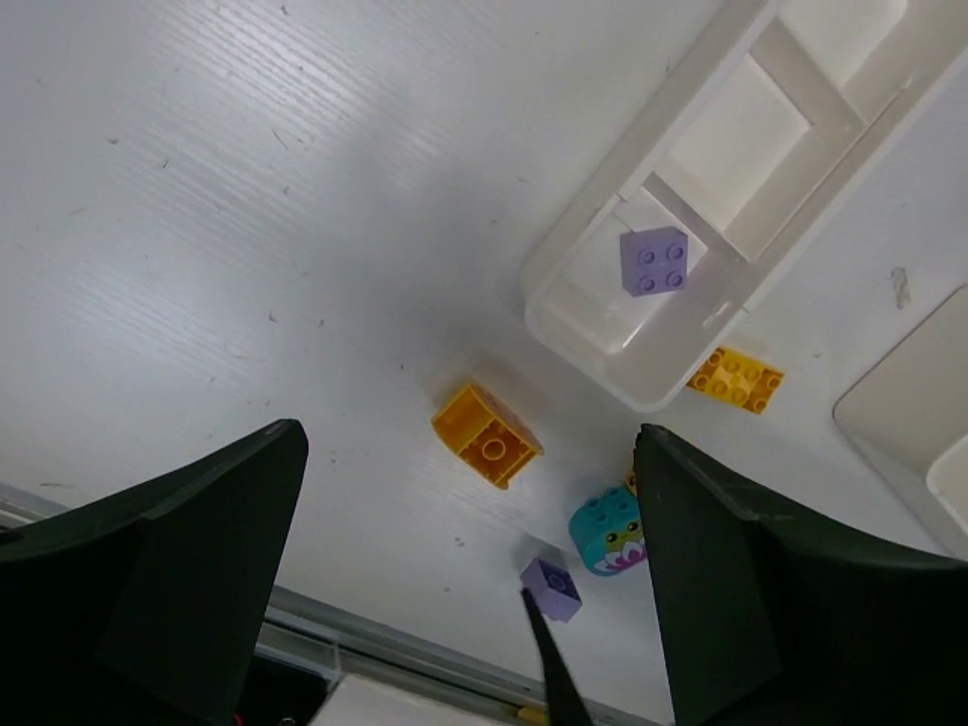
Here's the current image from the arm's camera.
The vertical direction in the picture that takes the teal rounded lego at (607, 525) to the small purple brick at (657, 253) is up.
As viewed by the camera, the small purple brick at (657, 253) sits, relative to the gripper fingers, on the right.
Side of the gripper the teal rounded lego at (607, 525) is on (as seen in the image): right
